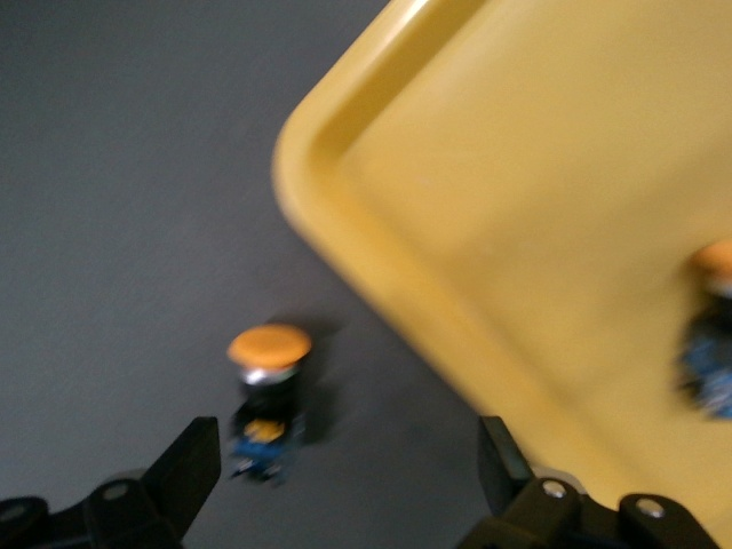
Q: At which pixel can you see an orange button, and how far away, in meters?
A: x=714, y=332, 0.216 metres
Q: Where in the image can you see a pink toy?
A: I'd need a view that shows the pink toy, and this one doesn't.
